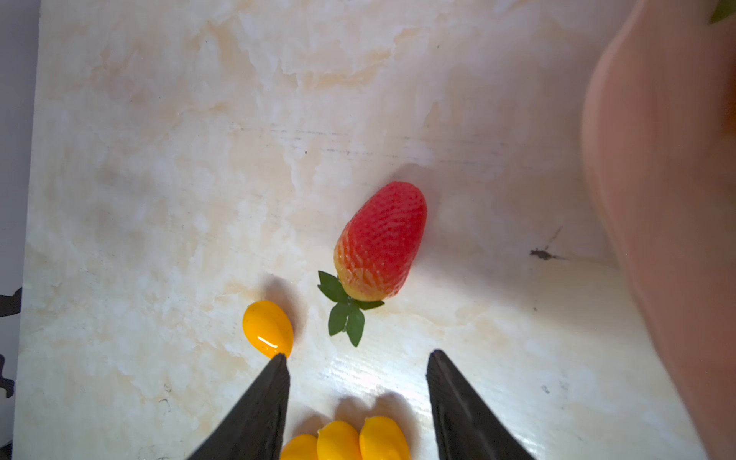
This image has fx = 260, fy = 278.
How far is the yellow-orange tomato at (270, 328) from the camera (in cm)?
15.9
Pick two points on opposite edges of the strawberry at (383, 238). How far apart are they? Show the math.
Real size ~ 9.9 cm
Edge pixels: (330, 333), (413, 185)
Size in pixels = sqrt((413 - 330)**2 + (333 - 185)**2) = 170 px
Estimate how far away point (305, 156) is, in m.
0.173
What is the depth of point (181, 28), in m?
0.221
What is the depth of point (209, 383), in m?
0.205
